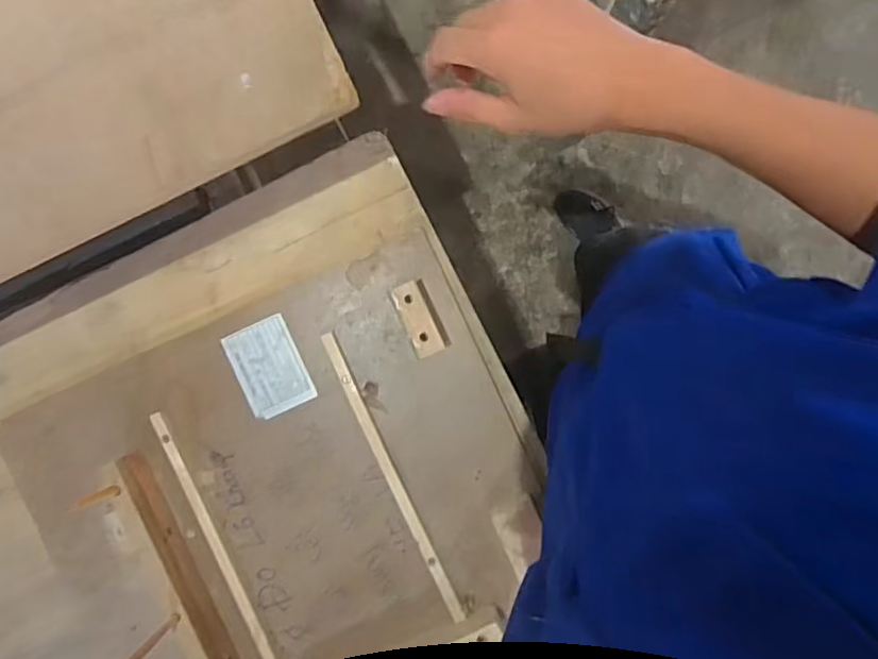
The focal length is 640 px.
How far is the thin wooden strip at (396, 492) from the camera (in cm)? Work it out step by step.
Edges: (325, 333), (460, 621)
Physical span: about 35.8 cm
Apparent span = sqrt((460 - 325)^2 + (621 - 333)^2) = 318 px
Distance = focal length * physical span / apparent span = 640 * 35.8 / 318 = 72.1 cm
